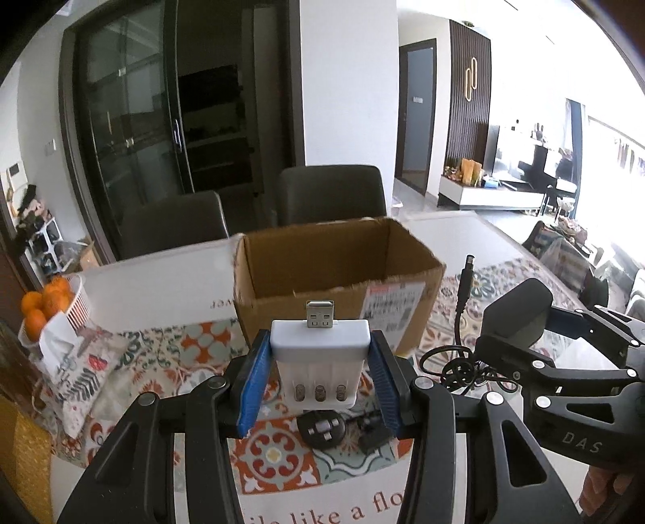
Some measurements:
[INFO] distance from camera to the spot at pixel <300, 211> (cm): 82.2
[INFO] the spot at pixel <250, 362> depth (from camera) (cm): 8.9
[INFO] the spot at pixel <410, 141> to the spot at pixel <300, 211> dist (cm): 334.8
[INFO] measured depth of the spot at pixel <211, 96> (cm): 226.5
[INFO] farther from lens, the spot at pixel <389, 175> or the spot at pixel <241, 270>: spot at pixel <389, 175>
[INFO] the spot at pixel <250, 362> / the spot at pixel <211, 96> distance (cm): 337.3
